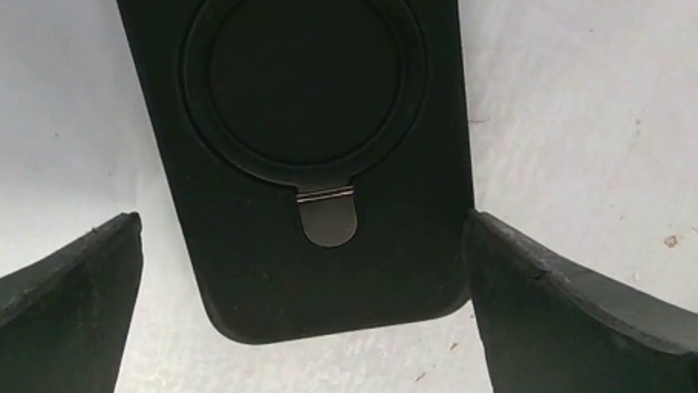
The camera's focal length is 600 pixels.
Sideways adjustment for the black rounded-corner phone case at pixel (290,6)? Report lengths in centimetres. Positive means right.
=> -0.1
